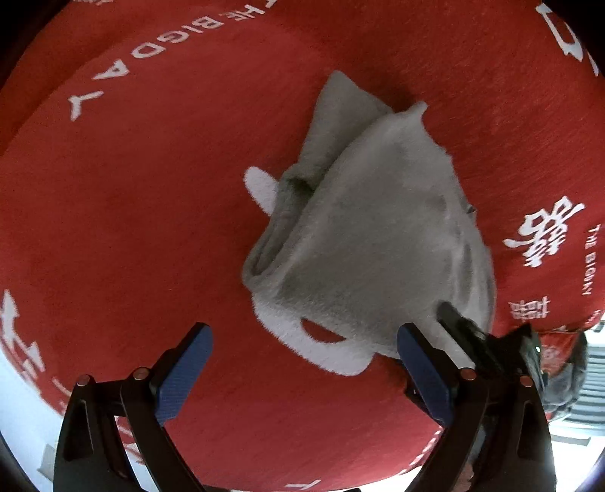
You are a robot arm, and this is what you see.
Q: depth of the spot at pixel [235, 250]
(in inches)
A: around 5.5 inches
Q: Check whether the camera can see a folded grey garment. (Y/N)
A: Y
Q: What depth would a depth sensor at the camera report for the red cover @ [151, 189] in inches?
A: around 4.5 inches
